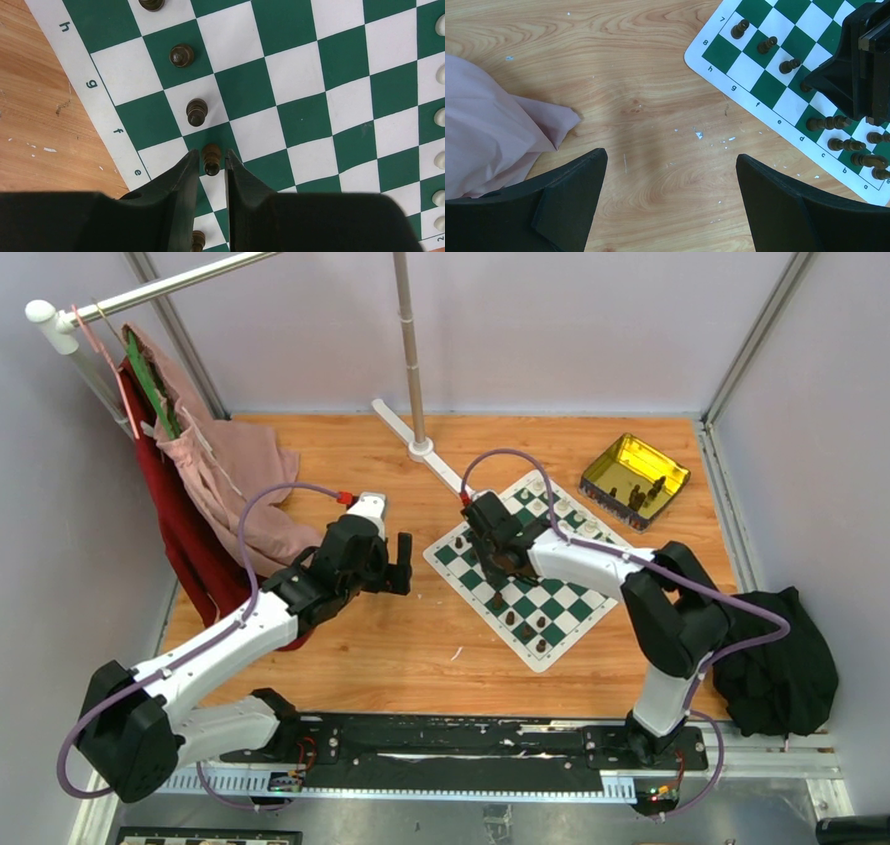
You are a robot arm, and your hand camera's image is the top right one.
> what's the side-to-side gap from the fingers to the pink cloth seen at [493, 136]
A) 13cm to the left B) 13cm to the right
A) 13cm to the left
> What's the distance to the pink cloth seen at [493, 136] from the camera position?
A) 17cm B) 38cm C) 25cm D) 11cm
A) 17cm
